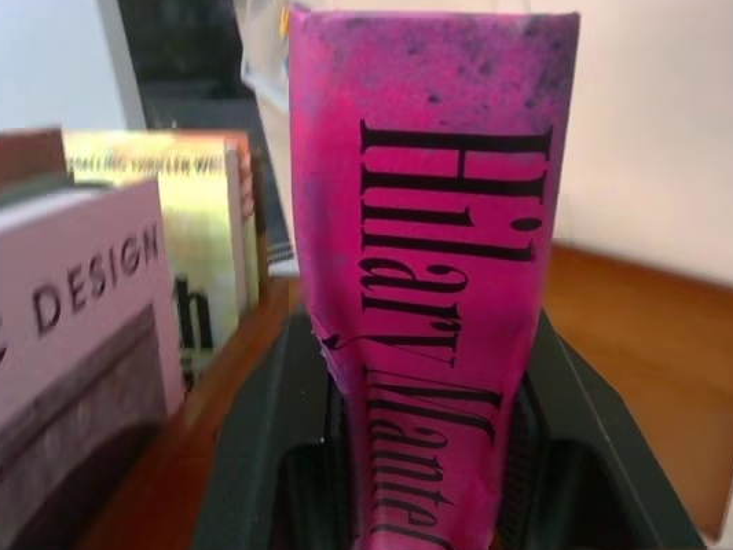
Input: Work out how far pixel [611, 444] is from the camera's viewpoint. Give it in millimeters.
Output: Pixel [611, 444] sits about 62 millimeters away.
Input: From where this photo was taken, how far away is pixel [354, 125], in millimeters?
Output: 56 millimeters, roughly.
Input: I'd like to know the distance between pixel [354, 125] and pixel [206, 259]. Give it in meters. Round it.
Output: Approximately 0.19 meters.
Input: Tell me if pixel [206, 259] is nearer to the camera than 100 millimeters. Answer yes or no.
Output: No.
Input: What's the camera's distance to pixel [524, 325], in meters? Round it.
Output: I'd estimate 0.06 meters.
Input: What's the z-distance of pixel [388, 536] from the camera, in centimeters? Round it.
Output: Looks like 8 centimeters.
